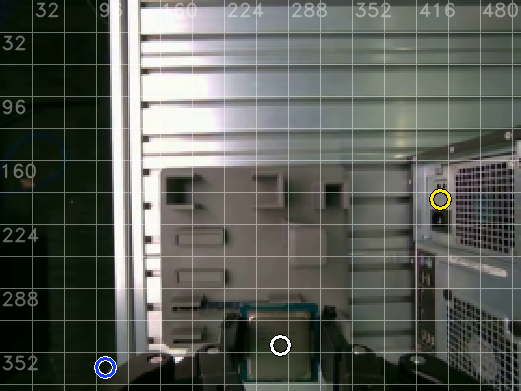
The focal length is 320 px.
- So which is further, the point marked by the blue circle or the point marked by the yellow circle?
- the point marked by the blue circle
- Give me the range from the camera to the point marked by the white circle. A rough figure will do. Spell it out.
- fourteen centimetres
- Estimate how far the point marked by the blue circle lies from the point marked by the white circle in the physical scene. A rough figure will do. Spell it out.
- one hundred thirty-five centimetres
